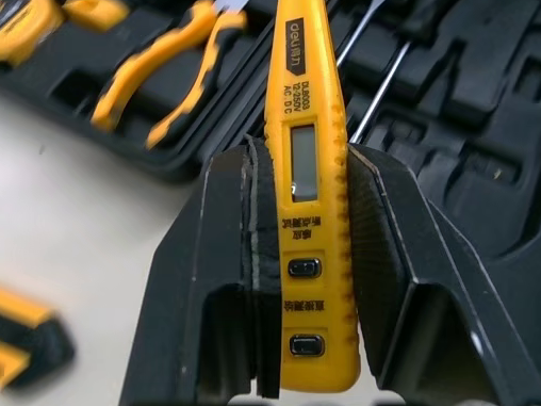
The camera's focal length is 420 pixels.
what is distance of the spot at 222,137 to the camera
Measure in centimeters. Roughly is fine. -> 20 cm
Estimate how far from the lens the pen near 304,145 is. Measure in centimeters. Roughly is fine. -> 9 cm
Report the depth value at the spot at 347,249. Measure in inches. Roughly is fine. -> 3 in
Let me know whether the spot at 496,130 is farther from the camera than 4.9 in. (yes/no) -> Yes
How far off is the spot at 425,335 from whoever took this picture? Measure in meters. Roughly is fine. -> 0.06 m
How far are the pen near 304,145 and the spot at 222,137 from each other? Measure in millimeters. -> 114 mm
